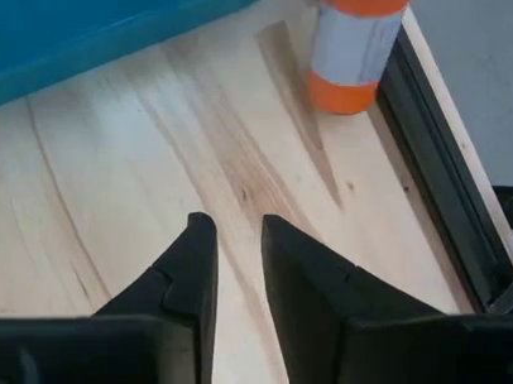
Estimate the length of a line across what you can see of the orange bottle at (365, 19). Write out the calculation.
Real size ≈ 3.6 cm
Edge pixels: (318, 11), (399, 25)
Size in pixels = √((399 - 318)² + (25 - 11)²) = 82 px
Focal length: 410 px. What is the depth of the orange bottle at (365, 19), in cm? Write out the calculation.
Depth = focal length · real size / size in pixels = 410 · 3.6 / 82 = 18.0 cm
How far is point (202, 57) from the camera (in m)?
0.212
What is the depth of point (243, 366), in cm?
21.3
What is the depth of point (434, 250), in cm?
23.4
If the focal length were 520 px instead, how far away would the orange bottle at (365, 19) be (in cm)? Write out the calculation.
Depth = focal length · real size / size in pixels = 520 · 3.6 / 82 = 22.8 cm
